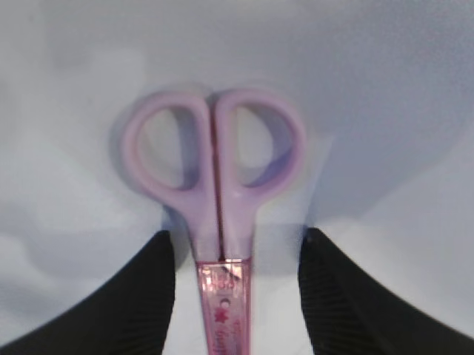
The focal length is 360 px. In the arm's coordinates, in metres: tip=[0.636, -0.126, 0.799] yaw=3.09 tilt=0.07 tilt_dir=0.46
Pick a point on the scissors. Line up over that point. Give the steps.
Scissors: pixel (220, 188)
Spot straight below the gripper: (235, 239)
Offset right in the picture ≈ -0.005 m
Offset up in the picture ≈ 0.022 m
Picture right, in the arm's axes = (cos(yaw), sin(yaw)) = (cos(3.09), sin(3.09)) = (-0.999, 0.052)
Picture up, in the arm's axes = (-sin(yaw), cos(yaw)) = (-0.052, -0.999)
Move = offset right * picture right + offset up * picture up = -0.005 * (-0.999, 0.052) + 0.022 * (-0.052, -0.999) = (0.004, -0.022) m
New position = tip + move = (0.636, -0.126) + (0.004, -0.022) = (0.640, -0.148) m
Length of the move = sqrt(0.004^2 + (-0.022)^2) = 0.022 m
Lined up already (within 0.02 m)? 0.022 >= 0.02, so no
